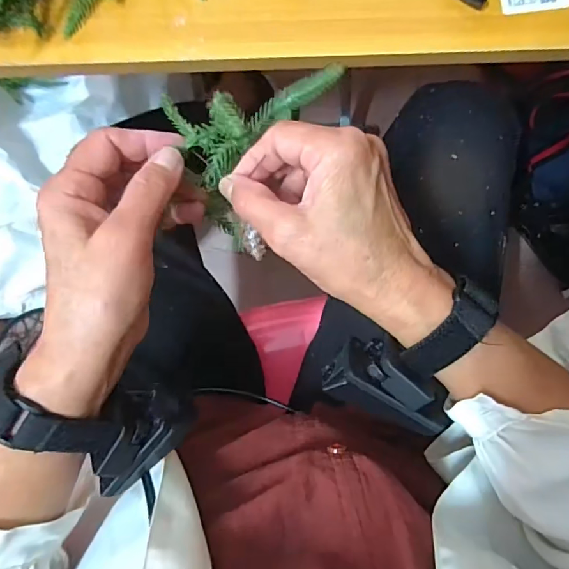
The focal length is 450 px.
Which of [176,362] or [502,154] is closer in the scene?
[502,154]

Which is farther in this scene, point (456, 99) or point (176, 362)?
point (176, 362)

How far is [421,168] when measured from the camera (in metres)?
0.359

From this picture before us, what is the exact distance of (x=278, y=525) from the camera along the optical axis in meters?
0.252

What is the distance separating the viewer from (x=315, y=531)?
0.819 feet

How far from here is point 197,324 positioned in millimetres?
472

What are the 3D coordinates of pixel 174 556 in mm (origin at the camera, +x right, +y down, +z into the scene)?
(-52, 133, 222)

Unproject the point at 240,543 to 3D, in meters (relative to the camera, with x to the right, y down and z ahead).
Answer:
(-0.023, 0.142, 0.247)

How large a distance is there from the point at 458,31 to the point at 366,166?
0.582ft

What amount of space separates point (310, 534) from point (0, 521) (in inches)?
6.29

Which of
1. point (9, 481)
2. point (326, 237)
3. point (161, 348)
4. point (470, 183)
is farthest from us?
point (161, 348)

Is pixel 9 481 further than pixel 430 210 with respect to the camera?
No

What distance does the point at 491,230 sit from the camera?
34.8cm

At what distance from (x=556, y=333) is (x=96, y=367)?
0.906 ft

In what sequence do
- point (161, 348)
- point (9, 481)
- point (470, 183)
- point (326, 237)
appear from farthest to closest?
point (161, 348), point (470, 183), point (9, 481), point (326, 237)

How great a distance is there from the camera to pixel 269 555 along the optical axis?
24.5 centimetres

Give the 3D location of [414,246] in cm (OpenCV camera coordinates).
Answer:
(6.9, -2.0, 23.2)

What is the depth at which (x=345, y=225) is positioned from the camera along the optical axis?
217 millimetres

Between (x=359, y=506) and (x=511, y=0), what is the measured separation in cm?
35.6

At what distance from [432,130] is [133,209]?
24.3 centimetres

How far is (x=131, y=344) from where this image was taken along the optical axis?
25.9 centimetres

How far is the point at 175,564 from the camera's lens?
0.218 meters

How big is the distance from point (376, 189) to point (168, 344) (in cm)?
30.4
